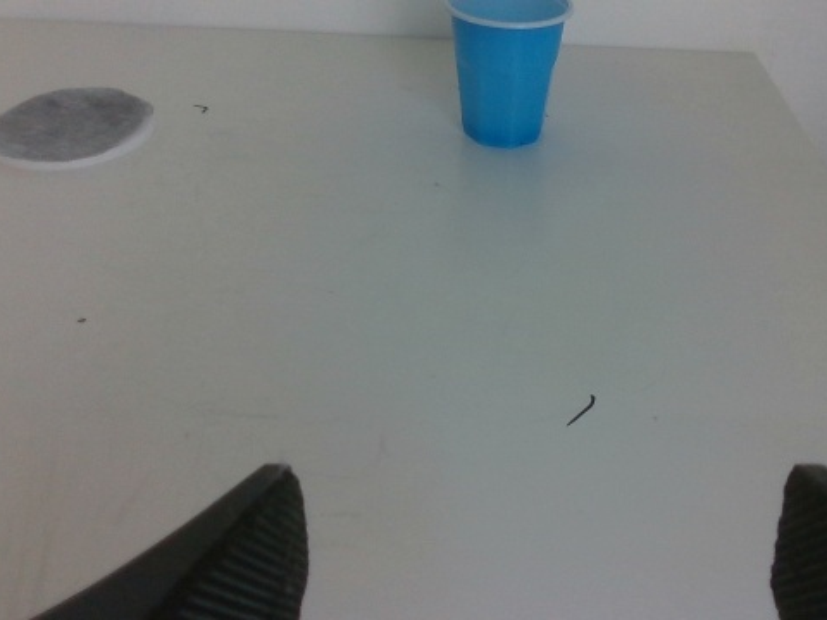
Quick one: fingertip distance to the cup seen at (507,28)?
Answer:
0.345 metres
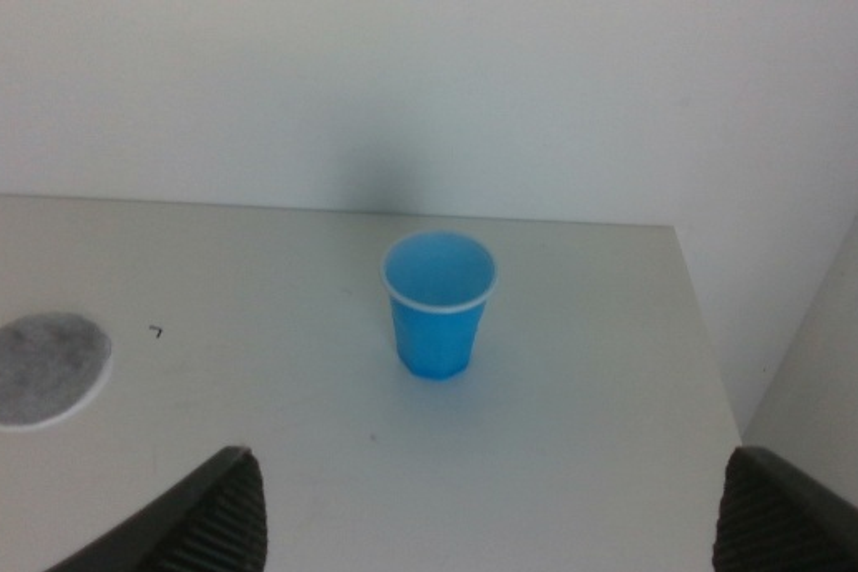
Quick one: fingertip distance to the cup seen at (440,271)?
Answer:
0.367 metres
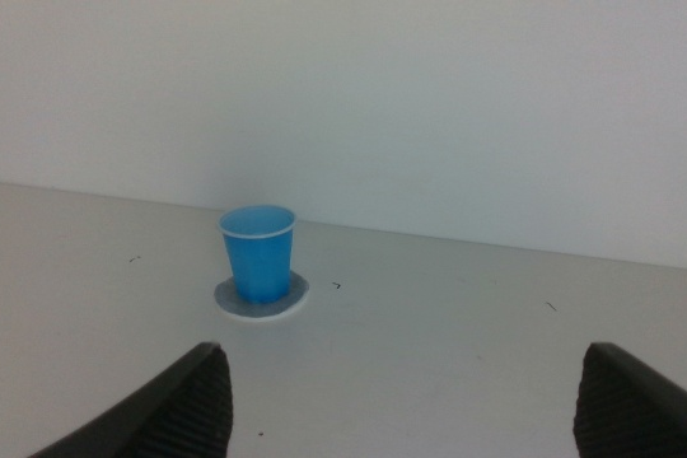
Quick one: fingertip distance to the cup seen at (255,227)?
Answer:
0.446 metres
